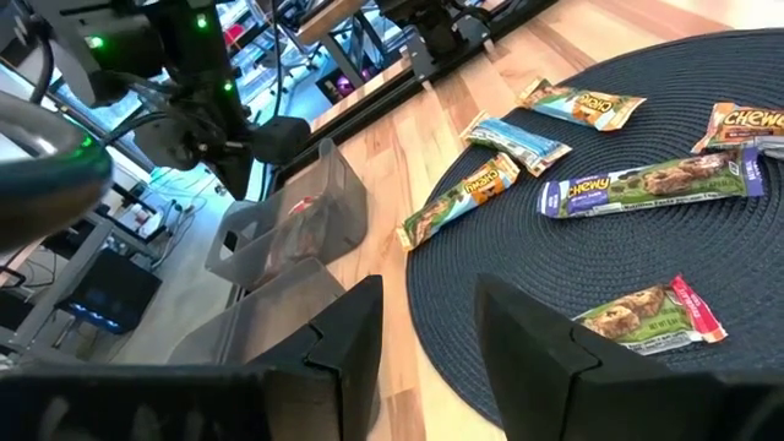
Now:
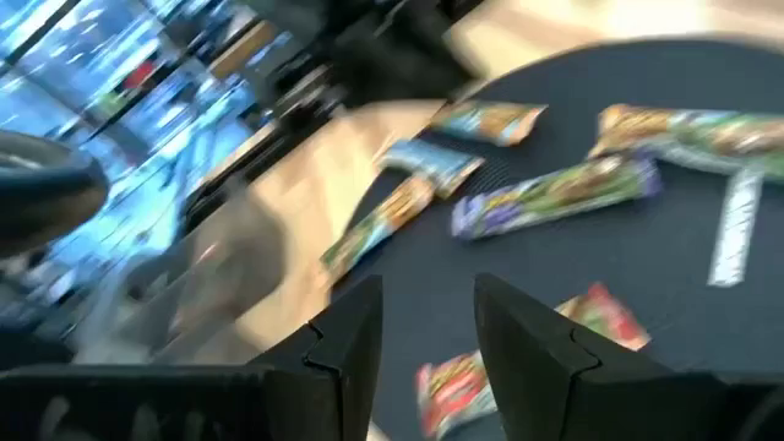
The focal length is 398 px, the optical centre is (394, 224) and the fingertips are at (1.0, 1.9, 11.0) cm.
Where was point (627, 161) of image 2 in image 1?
[733, 160]
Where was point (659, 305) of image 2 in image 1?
[746, 303]
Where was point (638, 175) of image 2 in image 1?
[743, 175]
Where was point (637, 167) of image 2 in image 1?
[743, 167]
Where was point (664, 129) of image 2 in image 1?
[779, 129]
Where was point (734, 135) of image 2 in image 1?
out of view
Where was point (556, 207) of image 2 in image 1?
[648, 199]
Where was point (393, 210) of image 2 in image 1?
[477, 185]
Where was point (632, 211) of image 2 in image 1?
[732, 209]
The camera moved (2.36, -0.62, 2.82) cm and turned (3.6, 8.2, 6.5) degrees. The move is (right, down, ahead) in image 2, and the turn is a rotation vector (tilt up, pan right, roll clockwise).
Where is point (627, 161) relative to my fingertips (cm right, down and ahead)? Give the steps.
Same point in image 1: (733, 160)
Lens distortion: small
With the camera's turn undone = (733, 160) rotated by (-3.6, -8.2, -6.5) degrees = (636, 160)
Parallax in x = 636 - 627 = 9 px, too small to triangulate
Depth by eye ≈ 27.1 cm
Right of the camera ≈ 16.0 cm
Down from the camera ≈ -4.4 cm
From the fingertips = (right, down, depth) - fingertips = (16.0, -4.4, 27.1) - (1.0, 1.9, 11.0) = (15.0, -6.3, 16.1) cm
Would the fingertips close on that exact spot? no
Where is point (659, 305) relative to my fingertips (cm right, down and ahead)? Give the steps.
Same point in image 1: (746, 303)
Lens distortion: small, but the parallax is too slight for a reliable depth
Depth by eye ≈ 21.7 cm
Right of the camera ≈ 14.6 cm
Down from the camera ≈ 4.5 cm
From the fingertips = (right, down, depth) - fingertips = (14.6, 4.5, 21.7) - (1.0, 1.9, 11.0) = (13.6, 2.6, 10.7) cm
Would the fingertips close on that exact spot? no
